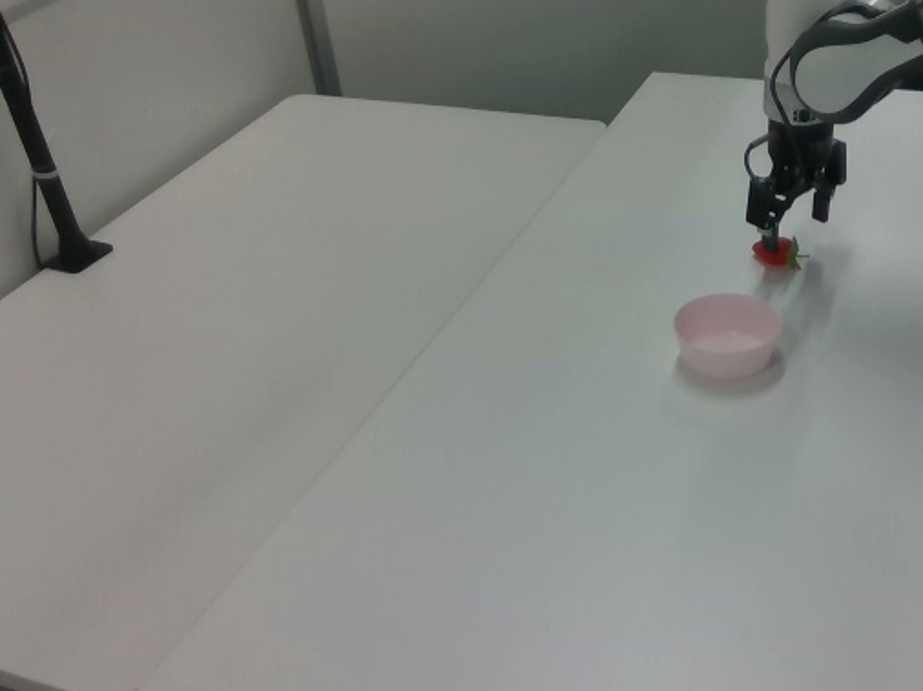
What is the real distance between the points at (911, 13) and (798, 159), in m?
0.27
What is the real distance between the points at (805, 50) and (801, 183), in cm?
23.7
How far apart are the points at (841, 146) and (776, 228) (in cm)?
12.9
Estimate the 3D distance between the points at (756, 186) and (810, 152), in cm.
7.3
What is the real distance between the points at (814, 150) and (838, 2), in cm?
17.4
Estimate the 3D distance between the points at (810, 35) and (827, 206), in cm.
32.5
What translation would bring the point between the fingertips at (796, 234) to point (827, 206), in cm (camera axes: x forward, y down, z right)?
-0.1, -3.4, 3.8
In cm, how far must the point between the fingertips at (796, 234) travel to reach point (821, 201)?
5.2
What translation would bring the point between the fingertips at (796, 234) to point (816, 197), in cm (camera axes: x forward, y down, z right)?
0.6, -4.6, 2.6
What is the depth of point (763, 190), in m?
1.29
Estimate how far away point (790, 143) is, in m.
1.27
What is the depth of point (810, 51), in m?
1.09
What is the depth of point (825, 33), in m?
1.08
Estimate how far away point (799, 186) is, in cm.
130.9
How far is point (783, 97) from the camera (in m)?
1.23
